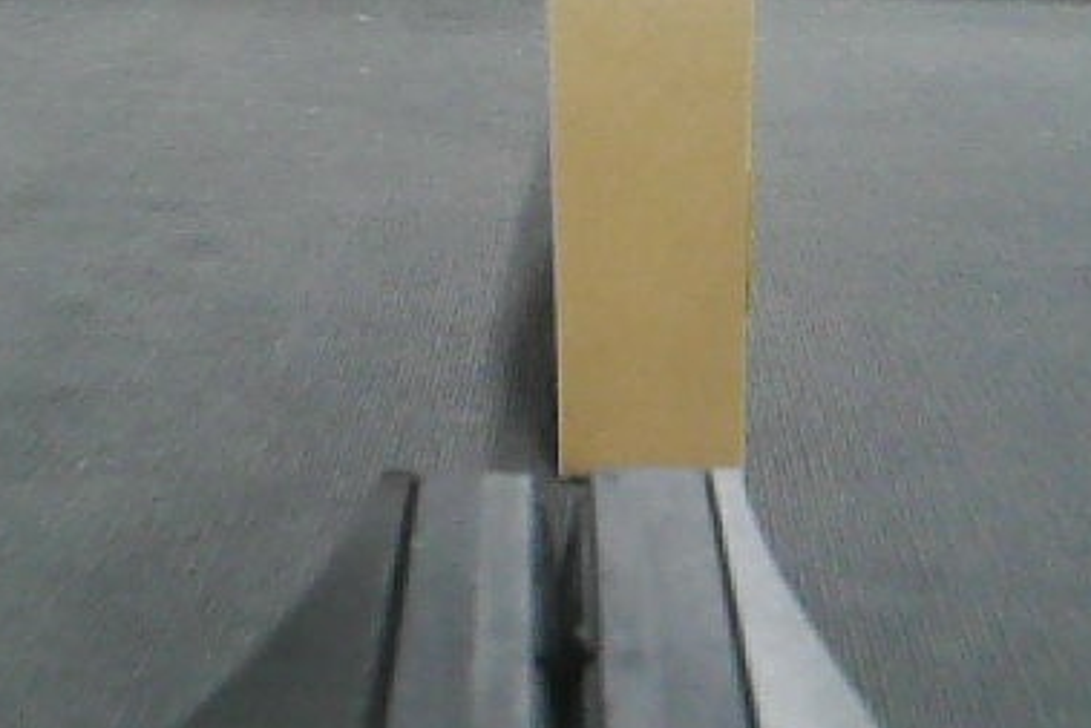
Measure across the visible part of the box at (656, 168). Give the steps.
Actual size ≈ 5.4 cm
Edges: (551, 168), (752, 168)
Size in pixels = 752 - 551 = 201 px
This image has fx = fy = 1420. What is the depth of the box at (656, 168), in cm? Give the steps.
Depth = focal length * actual size / size in pixels = 1420 * 5.4 / 201 = 38.1 cm
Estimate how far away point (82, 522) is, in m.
0.390
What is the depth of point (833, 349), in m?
0.506
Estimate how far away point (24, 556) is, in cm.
37.5
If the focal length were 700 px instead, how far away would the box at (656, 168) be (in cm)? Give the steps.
Depth = focal length * actual size / size in pixels = 700 * 5.4 / 201 = 18.8 cm
